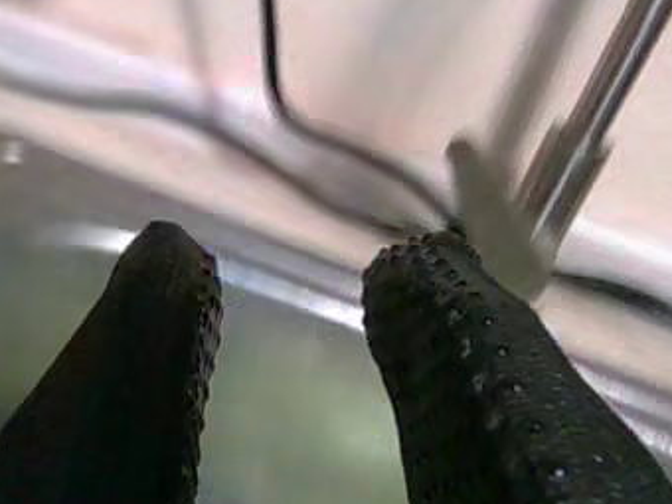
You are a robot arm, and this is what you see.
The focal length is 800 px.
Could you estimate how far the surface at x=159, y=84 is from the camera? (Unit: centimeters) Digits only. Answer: 42
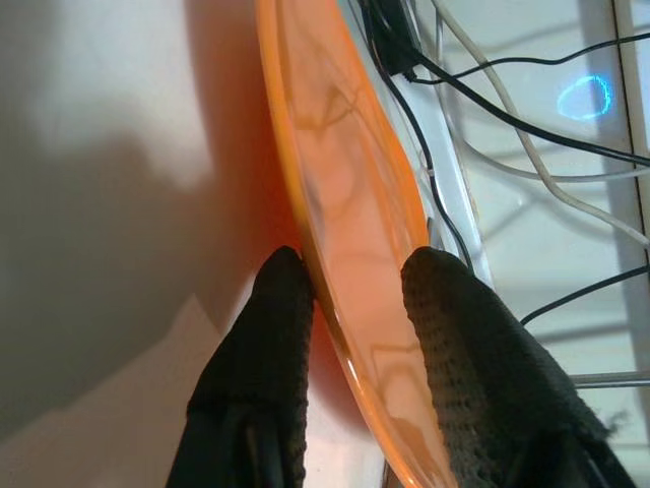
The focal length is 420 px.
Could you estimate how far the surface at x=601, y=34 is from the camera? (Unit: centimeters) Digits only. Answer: 38
